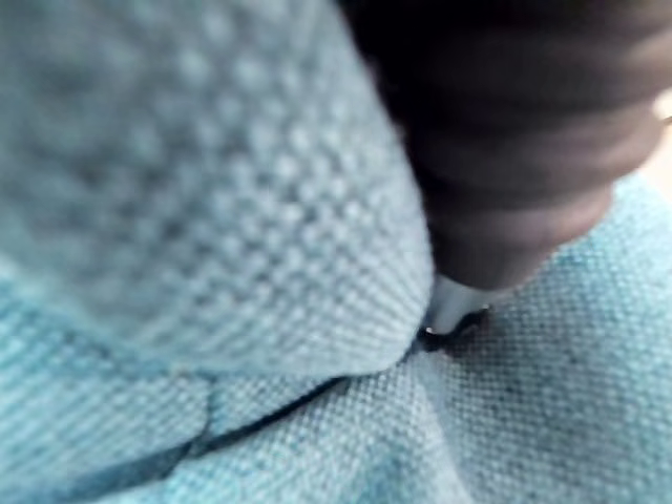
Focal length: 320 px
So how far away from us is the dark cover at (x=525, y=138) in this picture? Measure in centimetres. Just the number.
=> 5.0
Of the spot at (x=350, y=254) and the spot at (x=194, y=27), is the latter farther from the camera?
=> nope
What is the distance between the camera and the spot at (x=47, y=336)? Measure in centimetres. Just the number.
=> 5.4
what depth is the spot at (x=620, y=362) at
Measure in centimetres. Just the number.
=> 6.7
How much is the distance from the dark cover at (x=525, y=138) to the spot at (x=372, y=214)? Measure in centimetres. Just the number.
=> 2.8
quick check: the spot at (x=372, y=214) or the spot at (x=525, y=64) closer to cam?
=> spot at (x=525, y=64)
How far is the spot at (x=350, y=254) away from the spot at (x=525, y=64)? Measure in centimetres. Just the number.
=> 4.0
